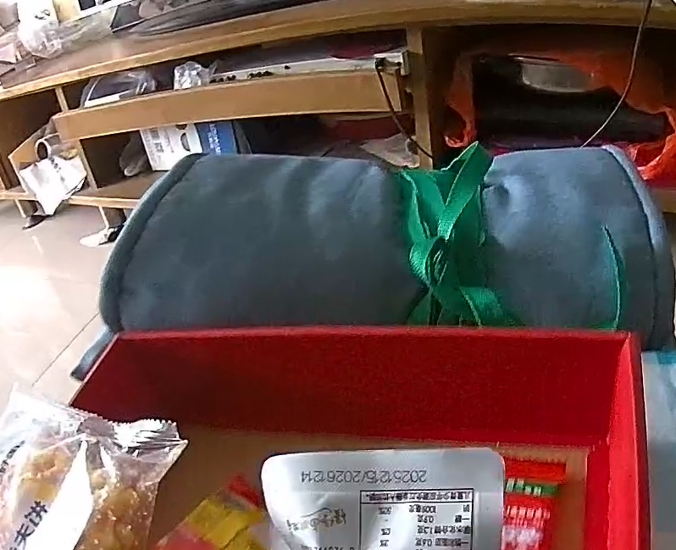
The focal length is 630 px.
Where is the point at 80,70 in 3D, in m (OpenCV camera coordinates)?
(-0.458, -0.384, 1.028)

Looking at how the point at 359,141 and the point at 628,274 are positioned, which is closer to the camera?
the point at 628,274

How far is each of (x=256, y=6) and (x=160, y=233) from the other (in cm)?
76.1

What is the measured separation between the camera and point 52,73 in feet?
3.66

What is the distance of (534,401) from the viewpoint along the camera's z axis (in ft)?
0.96

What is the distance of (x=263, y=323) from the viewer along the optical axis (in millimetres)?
355

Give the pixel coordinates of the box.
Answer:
(627, 479)

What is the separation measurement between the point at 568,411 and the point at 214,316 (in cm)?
19.9

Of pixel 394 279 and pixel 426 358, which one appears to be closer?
pixel 426 358

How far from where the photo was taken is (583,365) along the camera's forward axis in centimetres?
27.3

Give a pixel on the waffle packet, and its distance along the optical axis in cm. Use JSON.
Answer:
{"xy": [59, 487], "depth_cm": 17.9}

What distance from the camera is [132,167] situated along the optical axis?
1210mm

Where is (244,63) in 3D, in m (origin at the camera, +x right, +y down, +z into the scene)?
(-0.145, -0.327, 0.926)

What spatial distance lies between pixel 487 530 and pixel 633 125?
2.525 ft

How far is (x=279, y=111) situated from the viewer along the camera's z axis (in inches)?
35.11

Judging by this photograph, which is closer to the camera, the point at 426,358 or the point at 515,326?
the point at 426,358

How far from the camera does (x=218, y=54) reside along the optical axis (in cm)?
96.3

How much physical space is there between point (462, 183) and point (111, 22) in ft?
4.26

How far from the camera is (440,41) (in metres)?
0.81
